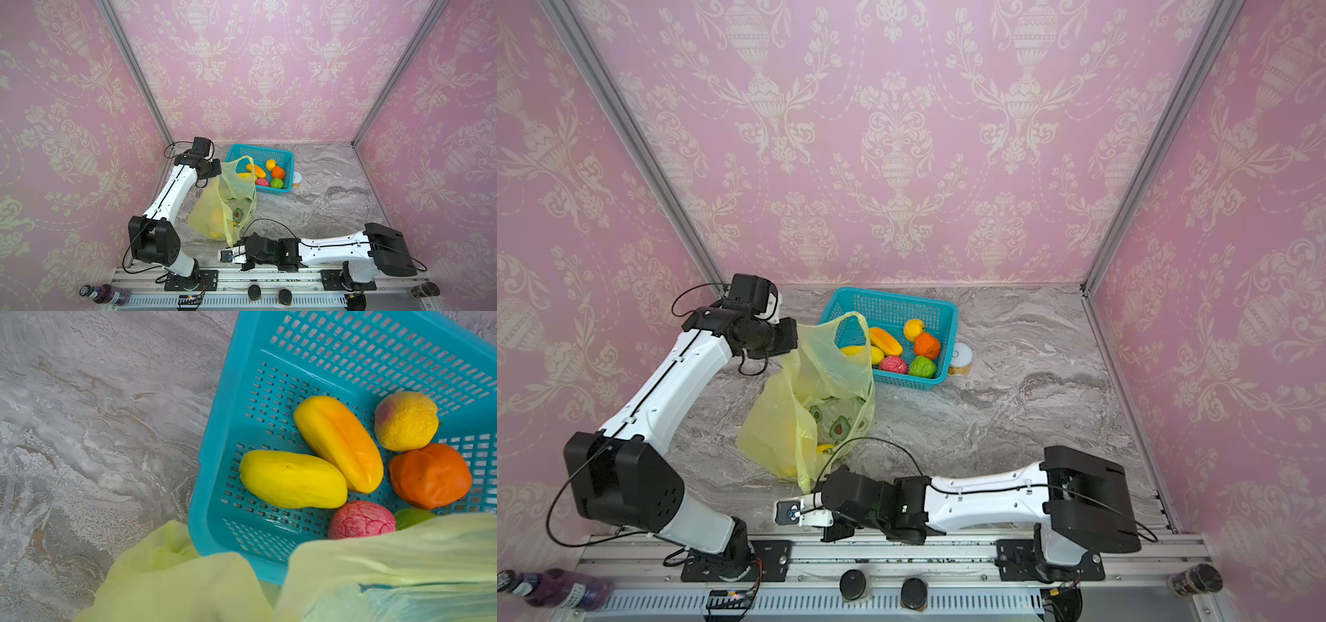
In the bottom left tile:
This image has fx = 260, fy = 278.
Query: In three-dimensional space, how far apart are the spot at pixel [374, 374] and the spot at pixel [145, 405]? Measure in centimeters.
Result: around 27.2cm
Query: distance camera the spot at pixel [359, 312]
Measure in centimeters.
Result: around 27.6cm
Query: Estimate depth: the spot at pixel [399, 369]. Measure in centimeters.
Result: around 32.9cm
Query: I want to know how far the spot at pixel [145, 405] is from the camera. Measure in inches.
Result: around 10.6in
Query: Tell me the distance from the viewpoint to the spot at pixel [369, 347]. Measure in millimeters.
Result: around 311mm
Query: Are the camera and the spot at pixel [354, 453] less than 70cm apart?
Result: yes
